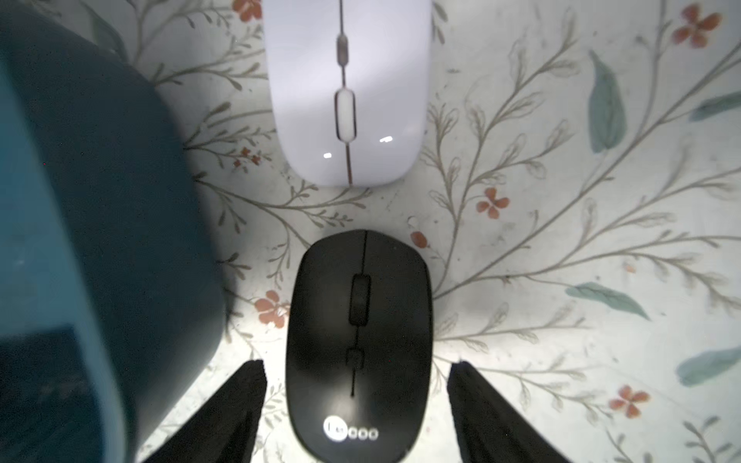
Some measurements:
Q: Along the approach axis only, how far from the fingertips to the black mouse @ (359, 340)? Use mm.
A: 8 mm in the pointing direction.
